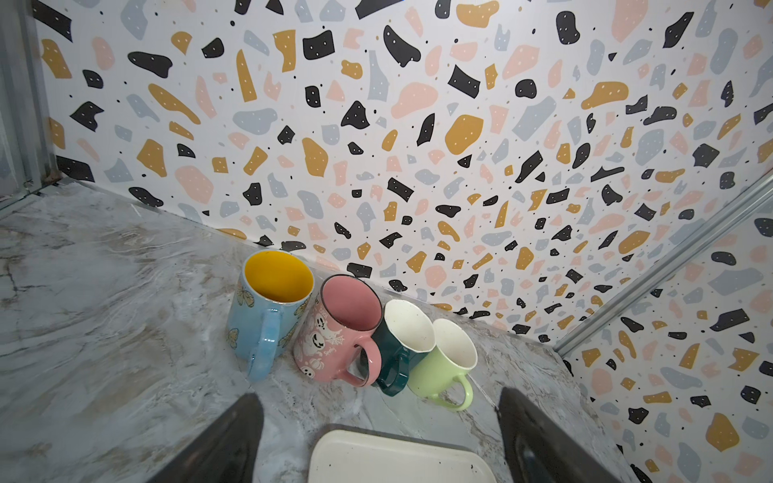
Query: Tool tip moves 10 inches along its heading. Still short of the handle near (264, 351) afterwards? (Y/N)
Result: N
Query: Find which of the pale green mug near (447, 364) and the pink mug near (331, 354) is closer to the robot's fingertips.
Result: pink mug
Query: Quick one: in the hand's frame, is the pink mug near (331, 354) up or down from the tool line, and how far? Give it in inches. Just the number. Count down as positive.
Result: 6.6
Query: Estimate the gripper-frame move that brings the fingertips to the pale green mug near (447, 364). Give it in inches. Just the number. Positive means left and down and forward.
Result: -3.8, 8.4, 8.4
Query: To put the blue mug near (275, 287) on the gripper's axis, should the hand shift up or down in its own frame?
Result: down
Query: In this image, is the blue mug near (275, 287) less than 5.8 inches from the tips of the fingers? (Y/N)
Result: N
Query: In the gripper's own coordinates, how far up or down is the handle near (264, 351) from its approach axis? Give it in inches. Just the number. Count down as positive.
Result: 4.7
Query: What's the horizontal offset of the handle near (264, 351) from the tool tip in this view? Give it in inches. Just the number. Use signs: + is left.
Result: 4.6
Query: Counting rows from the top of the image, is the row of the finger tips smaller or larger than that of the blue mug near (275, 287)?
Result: larger
